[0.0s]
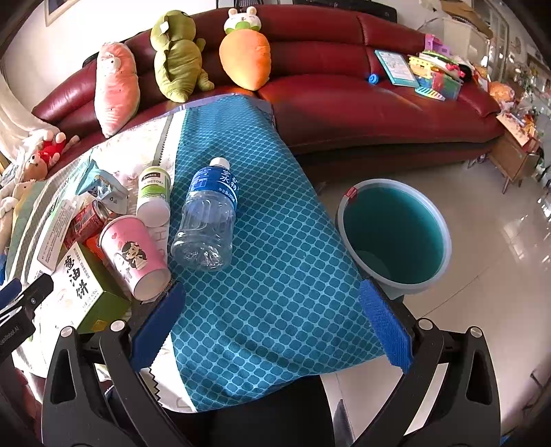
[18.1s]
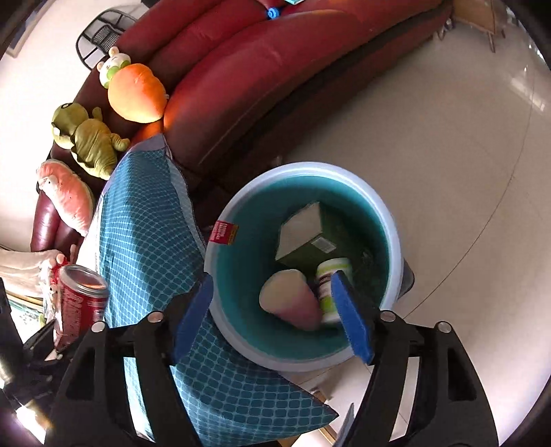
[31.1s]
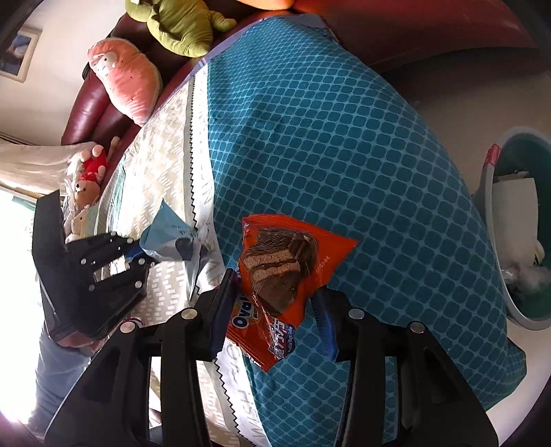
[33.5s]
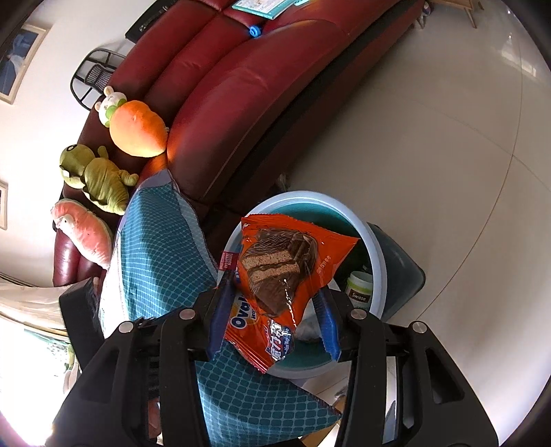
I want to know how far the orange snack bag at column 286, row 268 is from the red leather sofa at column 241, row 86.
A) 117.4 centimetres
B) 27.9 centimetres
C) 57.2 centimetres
C
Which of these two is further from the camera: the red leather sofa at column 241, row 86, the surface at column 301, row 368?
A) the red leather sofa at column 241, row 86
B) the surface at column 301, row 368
A
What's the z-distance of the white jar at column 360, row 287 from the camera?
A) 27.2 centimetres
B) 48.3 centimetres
A
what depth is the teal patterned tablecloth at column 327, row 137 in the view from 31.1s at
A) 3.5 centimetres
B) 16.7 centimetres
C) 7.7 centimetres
B
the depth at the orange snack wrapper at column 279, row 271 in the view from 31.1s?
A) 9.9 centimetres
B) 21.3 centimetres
A
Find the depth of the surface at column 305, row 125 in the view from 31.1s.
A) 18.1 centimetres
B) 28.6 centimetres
A
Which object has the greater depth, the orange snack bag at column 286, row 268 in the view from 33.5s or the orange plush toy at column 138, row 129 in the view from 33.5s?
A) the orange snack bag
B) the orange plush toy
B
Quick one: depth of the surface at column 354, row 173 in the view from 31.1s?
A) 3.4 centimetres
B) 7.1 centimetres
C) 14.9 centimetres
C
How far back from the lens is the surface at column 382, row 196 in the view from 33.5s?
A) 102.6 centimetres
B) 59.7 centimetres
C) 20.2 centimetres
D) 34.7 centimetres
B
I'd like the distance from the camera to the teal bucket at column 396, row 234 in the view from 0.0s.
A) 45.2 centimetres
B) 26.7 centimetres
A
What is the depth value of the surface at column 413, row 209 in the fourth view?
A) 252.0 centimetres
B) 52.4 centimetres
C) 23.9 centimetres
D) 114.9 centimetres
B
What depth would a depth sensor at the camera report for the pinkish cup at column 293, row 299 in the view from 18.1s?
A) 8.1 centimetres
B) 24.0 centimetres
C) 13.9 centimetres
B
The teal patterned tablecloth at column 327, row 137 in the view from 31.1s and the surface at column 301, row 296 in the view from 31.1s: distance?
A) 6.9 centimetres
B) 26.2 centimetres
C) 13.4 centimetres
C
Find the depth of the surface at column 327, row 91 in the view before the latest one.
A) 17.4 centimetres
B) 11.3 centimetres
A
